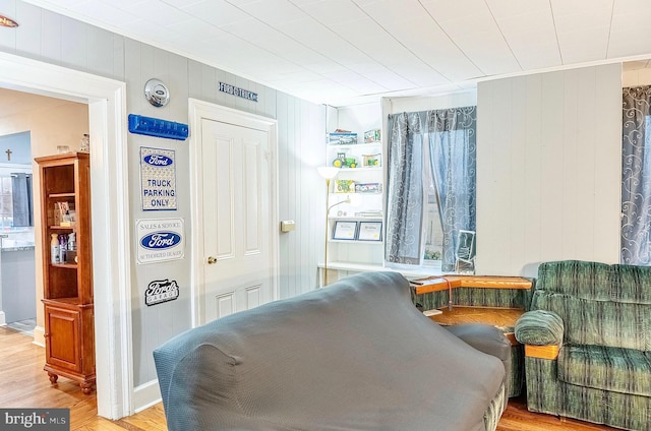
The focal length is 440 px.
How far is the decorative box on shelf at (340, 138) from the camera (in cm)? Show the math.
Edge pixels: (327, 138), (357, 137)
Physical size: about 32.4 cm
Size in the image = sqrt((357 - 327)^2 + (138 - 137)^2) = 30 px
Distance = focal length * physical size / size in the image = 440 * 32.4 / 30 = 475.2 cm
